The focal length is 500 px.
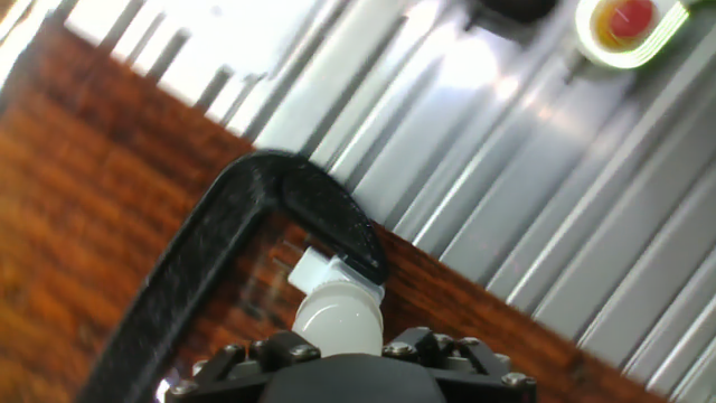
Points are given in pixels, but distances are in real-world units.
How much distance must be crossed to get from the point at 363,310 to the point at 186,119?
20.3cm

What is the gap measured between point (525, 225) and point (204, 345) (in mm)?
250

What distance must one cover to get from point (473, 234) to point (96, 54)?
0.298 metres

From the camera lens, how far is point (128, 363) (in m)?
0.367

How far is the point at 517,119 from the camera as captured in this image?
0.357 metres

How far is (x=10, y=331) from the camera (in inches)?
14.85

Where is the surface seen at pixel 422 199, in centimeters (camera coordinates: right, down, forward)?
(4.4, 0.2, 36.3)

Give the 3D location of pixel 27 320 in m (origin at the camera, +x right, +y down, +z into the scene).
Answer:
(-0.248, 0.092, 0.376)

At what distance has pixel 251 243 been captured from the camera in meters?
0.367

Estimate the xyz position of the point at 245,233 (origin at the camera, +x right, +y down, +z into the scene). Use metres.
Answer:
(-0.082, 0.026, 0.356)

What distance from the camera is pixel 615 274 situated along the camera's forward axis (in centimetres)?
36.2

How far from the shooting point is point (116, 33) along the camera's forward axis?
360mm

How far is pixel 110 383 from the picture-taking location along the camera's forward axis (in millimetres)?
368

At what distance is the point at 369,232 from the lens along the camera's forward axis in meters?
0.346

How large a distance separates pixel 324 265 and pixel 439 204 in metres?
0.093

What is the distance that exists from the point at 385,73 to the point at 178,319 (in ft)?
0.751

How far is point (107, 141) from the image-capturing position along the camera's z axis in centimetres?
36.5

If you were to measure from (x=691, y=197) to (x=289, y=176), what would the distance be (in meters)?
0.283
